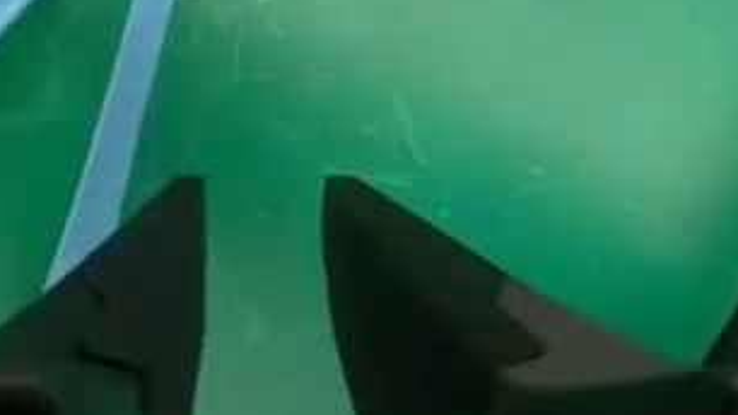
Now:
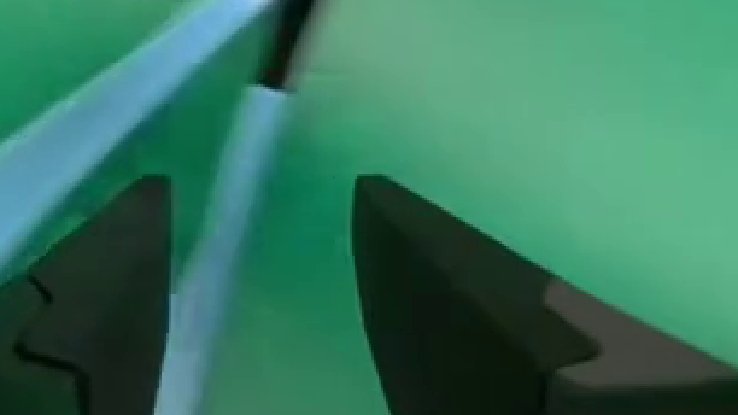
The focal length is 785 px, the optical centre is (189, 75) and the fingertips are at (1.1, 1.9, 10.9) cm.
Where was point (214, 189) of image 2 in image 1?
[114, 72]
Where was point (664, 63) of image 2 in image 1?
out of view
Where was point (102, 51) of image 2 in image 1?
out of view
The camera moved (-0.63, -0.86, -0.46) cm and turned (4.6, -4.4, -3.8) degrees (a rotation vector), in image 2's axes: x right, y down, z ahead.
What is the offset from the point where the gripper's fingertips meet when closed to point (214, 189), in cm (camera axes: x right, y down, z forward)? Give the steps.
Match in image 1: (114, 72)
Lens distortion: small
Without the rotation = (114, 72) rotated by (-4.6, 4.4, 3.8) degrees = (173, 132)
Parallax in y = 132 − 189 = -57 px
Pixels from centre = 132 − 75 = 57 px
Depth = (focal length × move down − pixels from centre × move ahead) / parallax = (785 × (-0.86) − 57 × (-0.46)) / (-57) = (-675.1 − (-26.22)) / (-57) = -648.88 / (-57) = 11.4 cm
Right of the camera = (x − centre x) × depth / focal length = (214 − 189) × 11.4 / 785 = 0.4 cm
Down from the camera = (y − centre y) × depth / focal length = (189 − 75) × 11.4 / 785 = 1.7 cm
From the fingertips = (right, down, depth) − fingertips = (0.4, 1.7, 11.4) − (1.1, 1.9, 10.9) = (-0.7, -0.2, 0.5) cm
If I closed now, would that point be between the fingertips? maybe
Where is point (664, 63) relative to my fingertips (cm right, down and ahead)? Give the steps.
Match in image 1: out of view, so can't triangulate
Estimated depth ≈ 13.1 cm
Right of the camera = (x − centre x) × depth / focal length = (664 − 189) × 13.1 / 785 = 7.9 cm
Down from the camera = (y − centre y) × depth / focal length = (63 − 75) × 13.1 / 785 = -0.2 cm
From the fingertips = (right, down, depth) − fingertips = (7.9, -0.2, 13.1) − (1.1, 1.9, 10.9) = (6.8, -2.1, 2.2) cm
If I closed now, would that point be between the fingertips? no
